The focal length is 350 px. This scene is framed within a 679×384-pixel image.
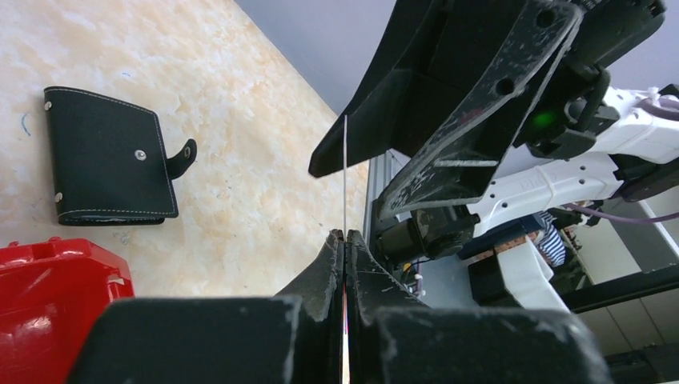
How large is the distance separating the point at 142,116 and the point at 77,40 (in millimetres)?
91

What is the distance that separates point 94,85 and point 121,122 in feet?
0.17

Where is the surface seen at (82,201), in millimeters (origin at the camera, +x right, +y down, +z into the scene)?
(-174, 6, 226)

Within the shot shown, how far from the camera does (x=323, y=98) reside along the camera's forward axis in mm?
703

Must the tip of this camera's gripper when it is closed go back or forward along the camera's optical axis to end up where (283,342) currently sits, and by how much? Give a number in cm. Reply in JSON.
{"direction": "back", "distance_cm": 11.9}

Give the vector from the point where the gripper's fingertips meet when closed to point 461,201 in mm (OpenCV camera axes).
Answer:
(63, -14, 37)

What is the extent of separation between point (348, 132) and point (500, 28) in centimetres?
9.0

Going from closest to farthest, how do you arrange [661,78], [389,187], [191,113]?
[389,187]
[191,113]
[661,78]

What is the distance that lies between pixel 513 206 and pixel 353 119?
0.36 metres

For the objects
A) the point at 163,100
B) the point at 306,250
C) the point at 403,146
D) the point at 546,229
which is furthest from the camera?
the point at 546,229

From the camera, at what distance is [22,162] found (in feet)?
0.74

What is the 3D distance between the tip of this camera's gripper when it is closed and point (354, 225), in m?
0.39

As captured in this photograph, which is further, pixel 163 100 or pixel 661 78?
pixel 661 78

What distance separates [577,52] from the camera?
220mm

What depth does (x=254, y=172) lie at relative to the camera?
0.41 m

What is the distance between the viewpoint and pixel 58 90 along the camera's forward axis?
250 millimetres

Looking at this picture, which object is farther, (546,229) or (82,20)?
(546,229)

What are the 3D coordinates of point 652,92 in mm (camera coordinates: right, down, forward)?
(328, -106, 364)

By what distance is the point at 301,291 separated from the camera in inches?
3.15

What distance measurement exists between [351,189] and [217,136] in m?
0.26

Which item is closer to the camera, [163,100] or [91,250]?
[91,250]

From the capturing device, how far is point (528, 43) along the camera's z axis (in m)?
0.15

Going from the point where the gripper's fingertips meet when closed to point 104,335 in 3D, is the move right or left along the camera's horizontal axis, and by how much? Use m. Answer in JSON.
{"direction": "left", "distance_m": 0.022}

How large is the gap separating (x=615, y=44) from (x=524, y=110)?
10.9 centimetres

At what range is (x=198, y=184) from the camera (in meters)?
0.33

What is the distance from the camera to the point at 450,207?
1.555 feet

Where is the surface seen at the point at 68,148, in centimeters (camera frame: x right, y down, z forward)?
(-19.1, -3.0, 23.6)
